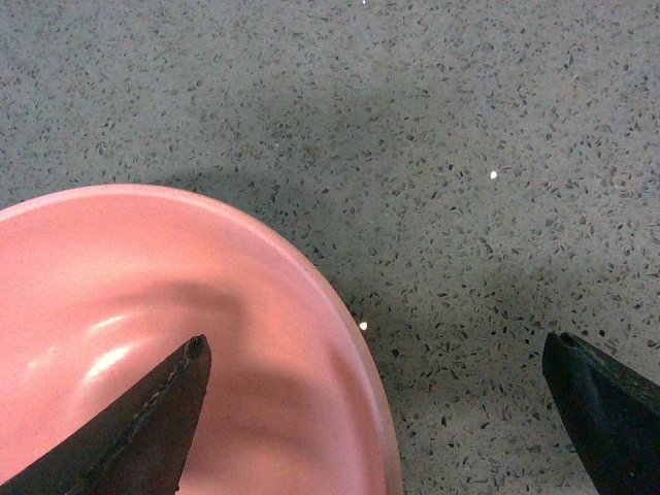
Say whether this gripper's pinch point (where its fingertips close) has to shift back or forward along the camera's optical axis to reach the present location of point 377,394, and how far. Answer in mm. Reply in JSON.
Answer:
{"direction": "back", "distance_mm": 18}

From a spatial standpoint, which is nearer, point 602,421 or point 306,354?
point 602,421

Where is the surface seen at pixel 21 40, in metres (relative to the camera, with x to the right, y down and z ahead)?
(-0.156, -0.107, 0.206)

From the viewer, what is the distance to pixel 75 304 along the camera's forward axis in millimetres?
128

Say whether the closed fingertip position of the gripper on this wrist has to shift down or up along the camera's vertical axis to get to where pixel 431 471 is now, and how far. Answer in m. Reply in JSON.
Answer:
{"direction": "down", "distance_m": 0.044}

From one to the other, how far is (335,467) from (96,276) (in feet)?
0.302

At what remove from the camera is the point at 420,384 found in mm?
132

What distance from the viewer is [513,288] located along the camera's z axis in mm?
138

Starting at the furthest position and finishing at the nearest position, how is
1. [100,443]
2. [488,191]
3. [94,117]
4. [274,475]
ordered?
[94,117]
[488,191]
[274,475]
[100,443]

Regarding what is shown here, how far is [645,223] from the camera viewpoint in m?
0.140

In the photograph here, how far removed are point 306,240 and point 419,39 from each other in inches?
4.05

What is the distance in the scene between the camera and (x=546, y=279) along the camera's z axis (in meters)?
0.138

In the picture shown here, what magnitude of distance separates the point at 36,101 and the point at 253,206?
0.124 meters

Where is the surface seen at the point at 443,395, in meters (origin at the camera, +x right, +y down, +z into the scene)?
(0.036, 0.045, 0.130)

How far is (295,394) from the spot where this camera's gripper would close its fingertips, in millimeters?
43

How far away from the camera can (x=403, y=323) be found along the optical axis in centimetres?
13.9

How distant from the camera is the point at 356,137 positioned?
16.5 cm

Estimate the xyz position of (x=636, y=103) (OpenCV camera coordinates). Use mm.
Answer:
(117, -57, 156)

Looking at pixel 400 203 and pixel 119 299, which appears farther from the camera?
pixel 400 203

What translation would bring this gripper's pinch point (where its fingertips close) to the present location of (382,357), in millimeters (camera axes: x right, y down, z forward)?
(9, 12, 36)

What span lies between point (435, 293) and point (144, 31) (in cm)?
18.4

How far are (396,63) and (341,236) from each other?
3.22 inches

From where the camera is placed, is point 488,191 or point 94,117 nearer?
point 488,191

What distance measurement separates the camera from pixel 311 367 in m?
0.127

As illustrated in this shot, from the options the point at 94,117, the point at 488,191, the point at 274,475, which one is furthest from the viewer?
the point at 94,117

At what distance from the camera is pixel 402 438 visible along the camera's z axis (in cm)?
12.7

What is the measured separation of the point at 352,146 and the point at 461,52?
0.064 m
